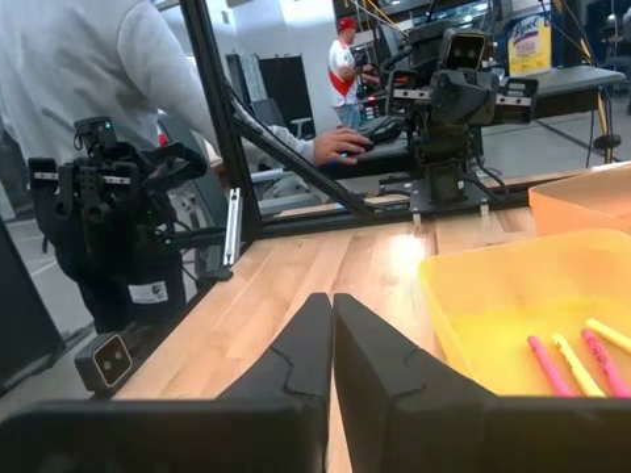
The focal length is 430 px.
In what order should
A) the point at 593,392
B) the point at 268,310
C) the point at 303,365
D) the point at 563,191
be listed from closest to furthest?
the point at 303,365
the point at 593,392
the point at 268,310
the point at 563,191

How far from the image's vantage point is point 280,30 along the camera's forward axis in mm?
5229

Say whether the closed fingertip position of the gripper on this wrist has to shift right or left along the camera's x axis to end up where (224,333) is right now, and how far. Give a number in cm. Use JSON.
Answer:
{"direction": "left", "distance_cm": 11.6}

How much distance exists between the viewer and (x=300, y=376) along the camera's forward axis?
0.209 feet

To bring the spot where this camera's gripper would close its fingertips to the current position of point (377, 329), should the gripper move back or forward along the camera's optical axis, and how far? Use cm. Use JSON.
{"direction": "back", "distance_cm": 2.6}

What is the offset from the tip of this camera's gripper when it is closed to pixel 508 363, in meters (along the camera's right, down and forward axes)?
(0.158, 0.088, 0.257)

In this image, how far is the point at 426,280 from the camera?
0.424 metres

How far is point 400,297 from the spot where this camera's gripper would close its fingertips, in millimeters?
413

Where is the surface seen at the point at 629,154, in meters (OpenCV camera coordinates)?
(2.570, -0.675, 3.623)

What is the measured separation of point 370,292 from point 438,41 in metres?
0.360

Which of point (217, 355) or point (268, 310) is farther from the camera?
point (268, 310)

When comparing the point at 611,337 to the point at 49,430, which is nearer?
the point at 49,430

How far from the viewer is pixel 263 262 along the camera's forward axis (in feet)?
2.340

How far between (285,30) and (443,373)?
5.767 meters

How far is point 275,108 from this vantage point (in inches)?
215.67

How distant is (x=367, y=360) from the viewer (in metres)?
0.071

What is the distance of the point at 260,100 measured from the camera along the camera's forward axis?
5457 mm

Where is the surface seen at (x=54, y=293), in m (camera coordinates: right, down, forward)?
(-2.119, 0.464, 3.319)

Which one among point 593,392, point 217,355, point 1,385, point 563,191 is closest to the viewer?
point 593,392

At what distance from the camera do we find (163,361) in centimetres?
47.7

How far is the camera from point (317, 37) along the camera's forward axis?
17.062 ft

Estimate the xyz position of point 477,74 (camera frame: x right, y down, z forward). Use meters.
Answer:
(0.197, -0.198, 0.530)

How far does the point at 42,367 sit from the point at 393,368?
281.7 centimetres

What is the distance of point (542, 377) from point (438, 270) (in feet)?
0.435

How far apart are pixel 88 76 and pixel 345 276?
2.022ft

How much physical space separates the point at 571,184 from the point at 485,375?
1.152 feet

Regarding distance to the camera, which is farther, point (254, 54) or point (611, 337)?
point (254, 54)
